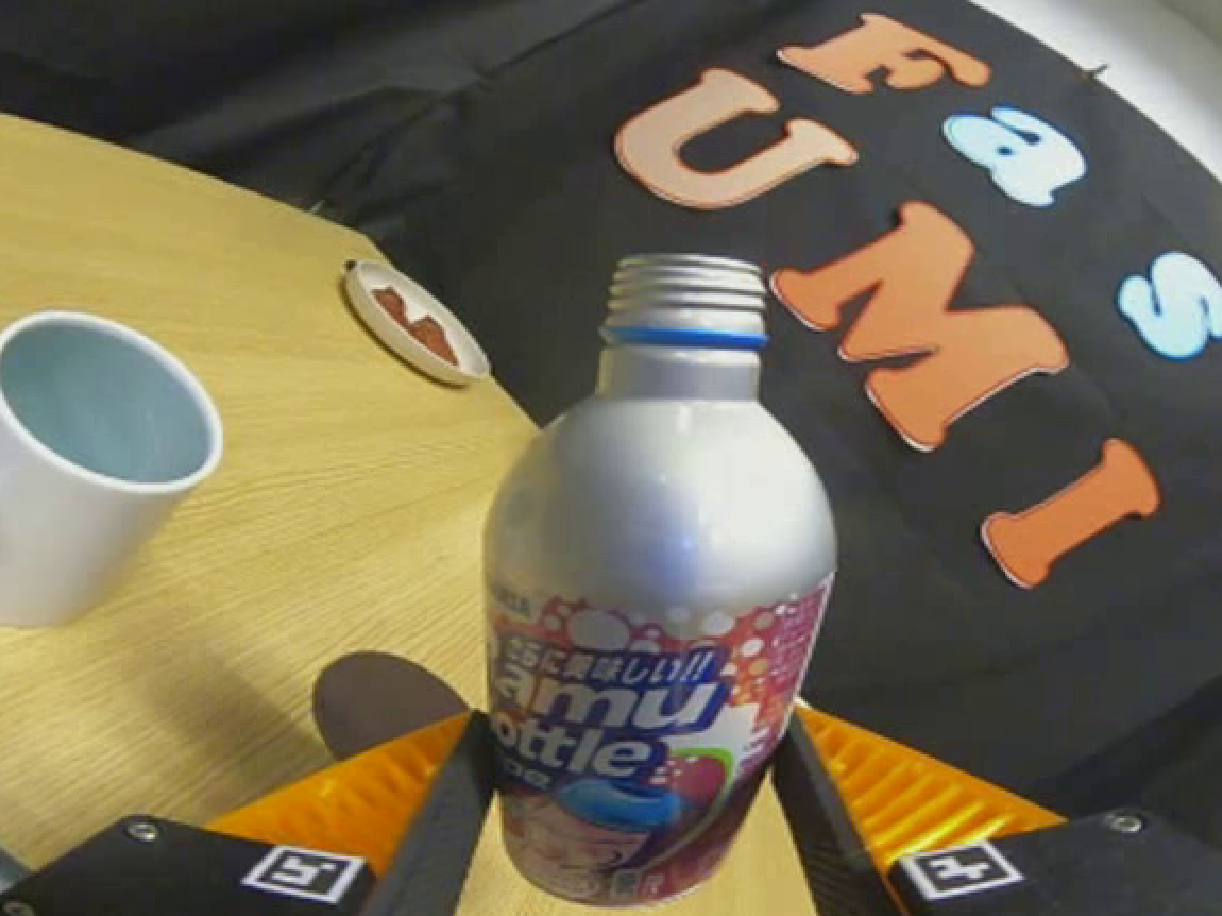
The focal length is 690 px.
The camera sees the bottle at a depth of 104 millimeters.
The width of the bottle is 62 millimeters.
